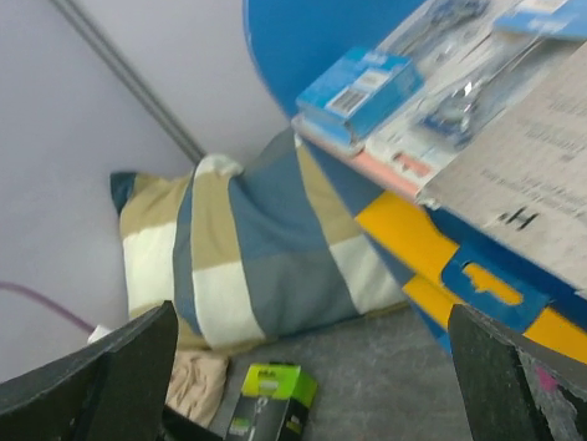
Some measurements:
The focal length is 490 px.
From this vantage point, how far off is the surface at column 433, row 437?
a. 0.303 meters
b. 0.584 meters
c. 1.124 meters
b.
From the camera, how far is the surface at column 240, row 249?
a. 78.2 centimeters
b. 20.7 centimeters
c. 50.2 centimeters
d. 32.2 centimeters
a.
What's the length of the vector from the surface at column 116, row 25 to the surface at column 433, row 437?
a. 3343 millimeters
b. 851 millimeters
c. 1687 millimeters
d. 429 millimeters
b.
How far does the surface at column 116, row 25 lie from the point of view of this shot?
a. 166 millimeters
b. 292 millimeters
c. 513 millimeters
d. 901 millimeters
d.
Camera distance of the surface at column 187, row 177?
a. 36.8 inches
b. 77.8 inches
a.
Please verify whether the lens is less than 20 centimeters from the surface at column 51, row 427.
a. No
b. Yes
b.
